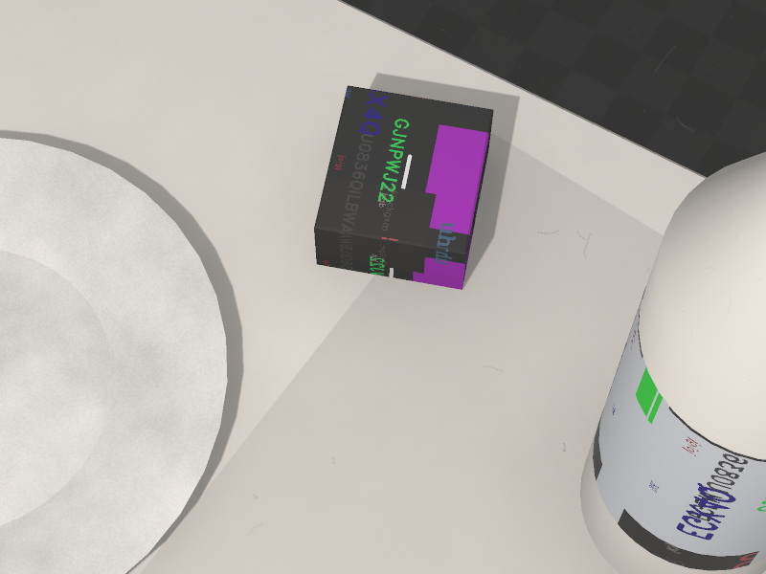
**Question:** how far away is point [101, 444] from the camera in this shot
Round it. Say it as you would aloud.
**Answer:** sixty-one centimetres

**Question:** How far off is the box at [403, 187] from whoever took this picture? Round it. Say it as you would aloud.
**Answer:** sixty-three centimetres

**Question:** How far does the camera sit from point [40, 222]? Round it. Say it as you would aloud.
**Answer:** sixty-four centimetres

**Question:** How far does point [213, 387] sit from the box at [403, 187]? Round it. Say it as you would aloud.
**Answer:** ten centimetres

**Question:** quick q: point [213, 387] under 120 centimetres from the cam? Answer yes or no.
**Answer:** yes

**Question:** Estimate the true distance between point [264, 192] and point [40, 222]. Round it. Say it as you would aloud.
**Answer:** nine centimetres

